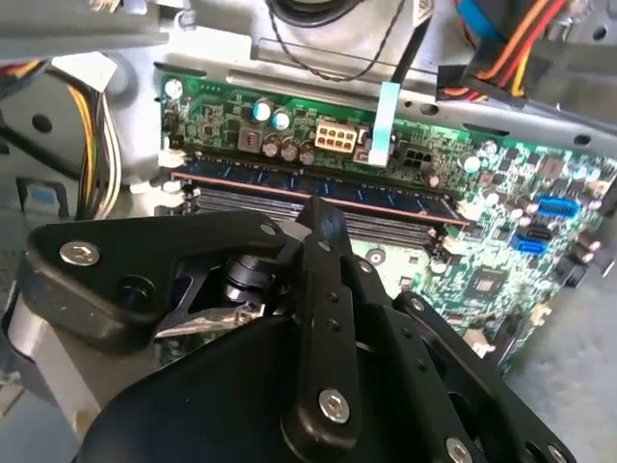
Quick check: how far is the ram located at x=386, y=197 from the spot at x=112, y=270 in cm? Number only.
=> 13.6
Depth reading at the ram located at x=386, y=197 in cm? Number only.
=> 18.2
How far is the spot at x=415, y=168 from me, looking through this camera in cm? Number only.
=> 18.3
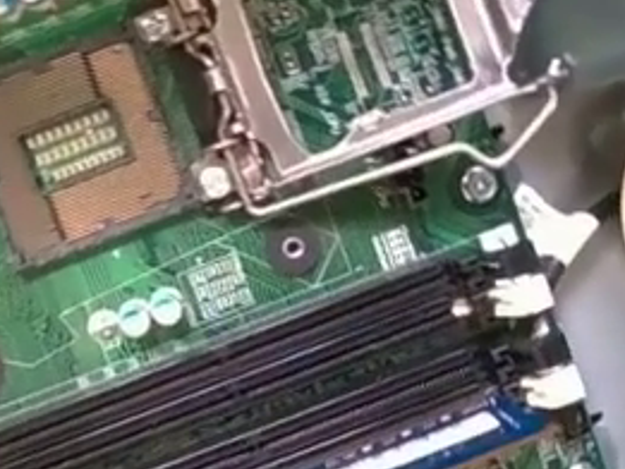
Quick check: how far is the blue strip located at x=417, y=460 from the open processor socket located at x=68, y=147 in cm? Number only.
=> 9.7
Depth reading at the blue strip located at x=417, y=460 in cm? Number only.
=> 18.7
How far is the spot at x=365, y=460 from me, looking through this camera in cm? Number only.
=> 19.5
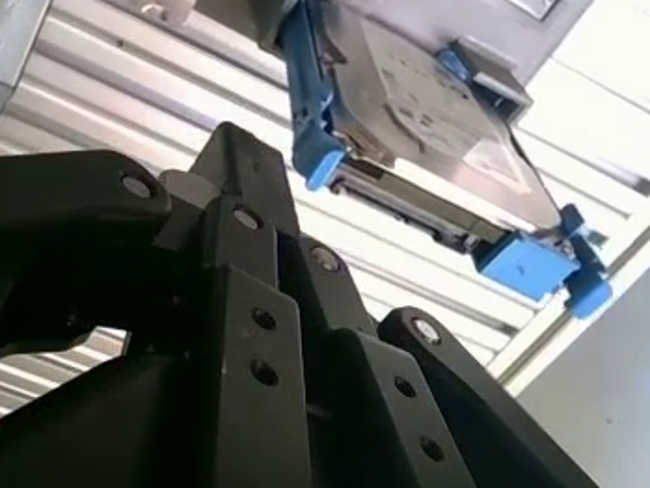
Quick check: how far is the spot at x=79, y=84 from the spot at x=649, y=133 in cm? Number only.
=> 30.5
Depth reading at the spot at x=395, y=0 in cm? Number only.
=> 35.0
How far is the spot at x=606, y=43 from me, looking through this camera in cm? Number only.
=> 38.7
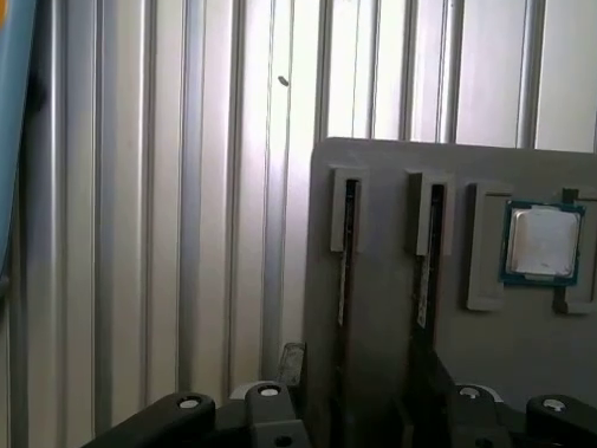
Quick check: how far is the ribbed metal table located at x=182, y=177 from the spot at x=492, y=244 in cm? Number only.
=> 14.6
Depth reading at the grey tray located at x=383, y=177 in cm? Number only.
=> 21.1
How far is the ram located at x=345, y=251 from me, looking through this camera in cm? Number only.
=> 20.9
